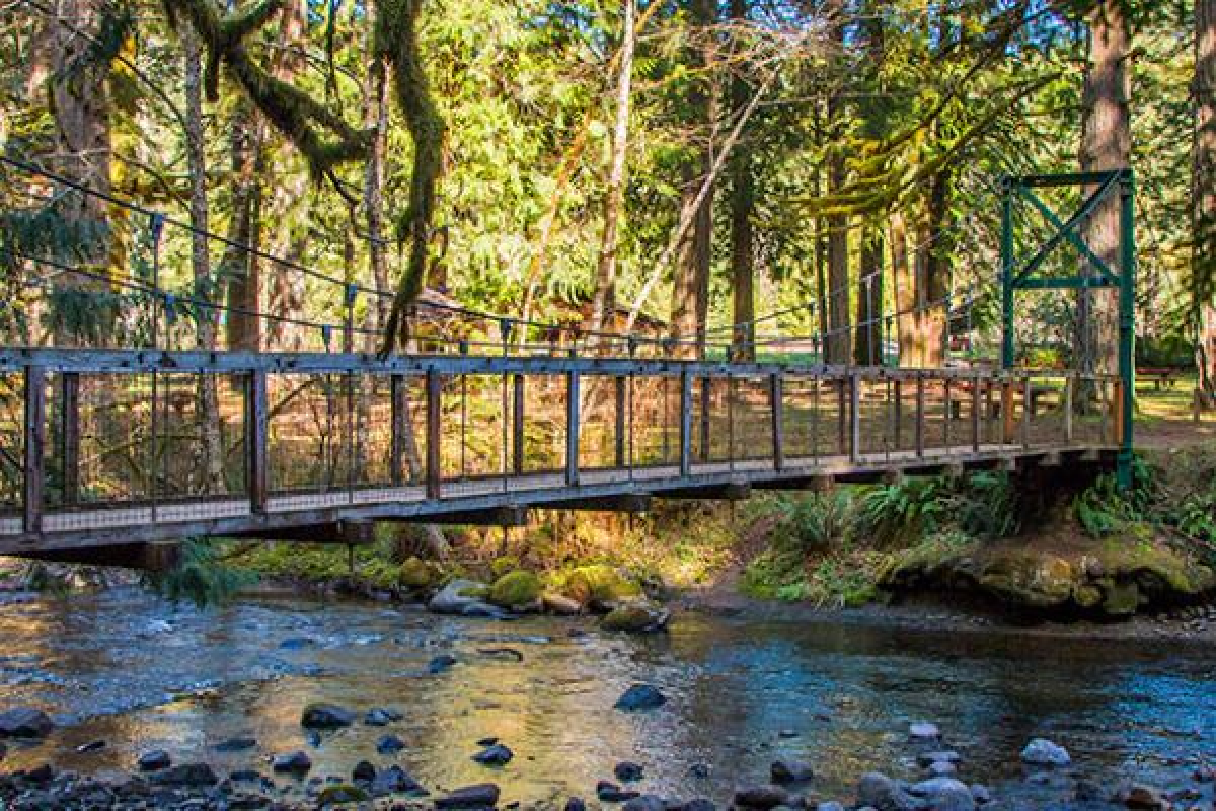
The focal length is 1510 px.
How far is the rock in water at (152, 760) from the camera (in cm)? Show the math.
Edges: (136, 765), (170, 756)
Real size ≈ 21.5 cm
Size in pixels = √((170 - 136)² + (765 - 756)²) = 35 px
Distance from the camera = focal length × real size / size in pixels = 1510 × 21.5 / 35 = 927.6 cm
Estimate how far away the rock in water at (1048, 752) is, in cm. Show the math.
Edges: (1020, 753), (1071, 758)
Real size ≈ 33.6 cm
Size in pixels = √((1071 - 1020)² + (758 - 753)²) = 51 px
Distance from the camera = focal length × real size / size in pixels = 1510 × 33.6 / 51 = 994.8 cm
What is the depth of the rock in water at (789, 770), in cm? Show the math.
Edges: (769, 770), (814, 774)
Real size ≈ 27.6 cm
Size in pixels = √((814 - 769)² + (774 - 770)²) = 45 px
Distance from the camera = focal length × real size / size in pixels = 1510 × 27.6 / 45 = 926.1 cm
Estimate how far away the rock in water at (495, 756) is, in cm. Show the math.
Edges: (472, 759), (511, 749)
Real size ≈ 25.7 cm
Size in pixels = √((511 - 472)² + (759 - 749)²) = 40 px
Distance from the camera = focal length × real size / size in pixels = 1510 × 25.7 / 40 = 970.2 cm
